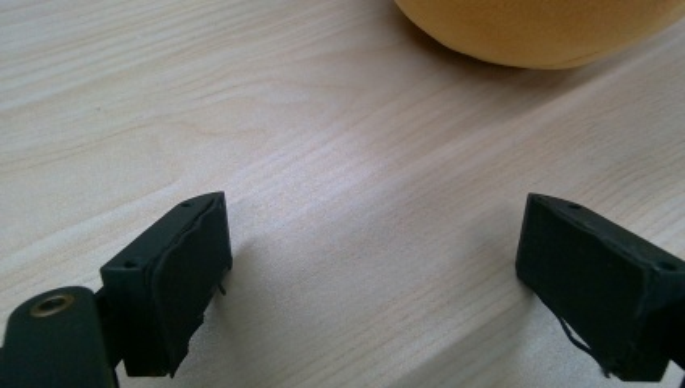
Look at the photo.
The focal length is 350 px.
From where this photo was taken, how far away is the surface at (x=390, y=286)?
4 inches

Camera distance of the surface at (x=551, y=131)?
5 inches

Which is the far one, the surface at (x=162, y=293) or the surface at (x=535, y=162)?
the surface at (x=535, y=162)

Is distance camera to the surface at (x=322, y=188) smaller than 10 inches? (yes/no)
yes

Could you estimate how far the surface at (x=543, y=214) is from the camera?
3 inches

the camera and the surface at (x=154, y=343) less than 2 inches apart? (yes/no)
no

